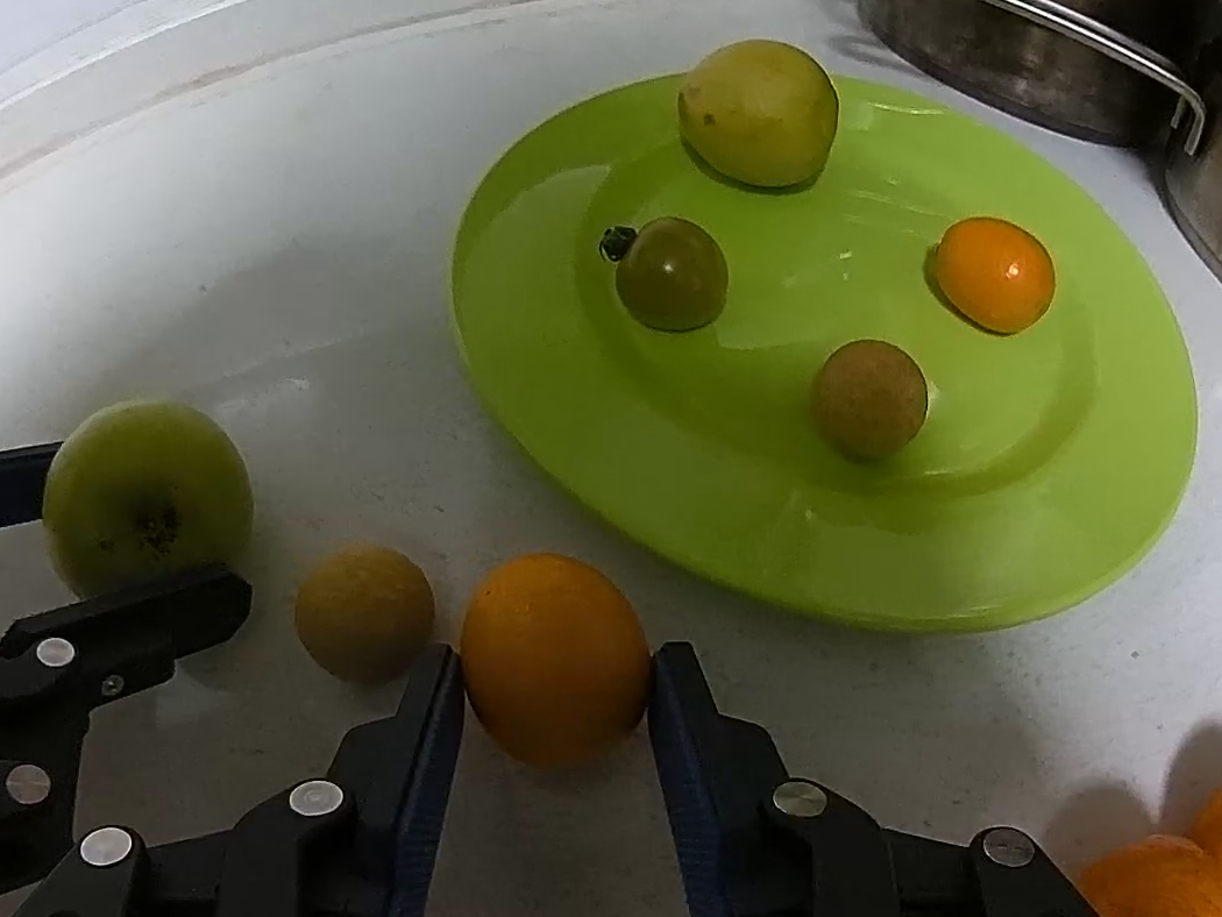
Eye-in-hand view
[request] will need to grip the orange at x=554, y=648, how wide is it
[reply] 3.0 centimetres
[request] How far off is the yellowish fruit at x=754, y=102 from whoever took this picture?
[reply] Depth: 18.6 centimetres.
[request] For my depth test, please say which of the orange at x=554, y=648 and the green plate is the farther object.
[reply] The more distant is the green plate.
